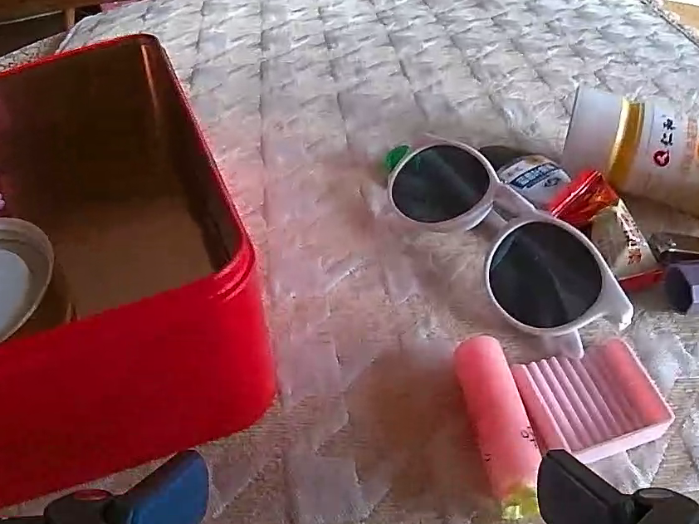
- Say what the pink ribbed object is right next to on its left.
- The pink ribbed object is next to a pink cylindrical tube.
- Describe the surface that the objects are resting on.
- The objects are resting on a pale, quilted fabric cover.
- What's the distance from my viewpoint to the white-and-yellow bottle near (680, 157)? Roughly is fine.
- 0.25m.
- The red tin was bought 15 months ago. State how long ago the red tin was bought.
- The red tin was bought 15 months ago.
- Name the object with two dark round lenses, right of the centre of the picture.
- White-framed sunglasses
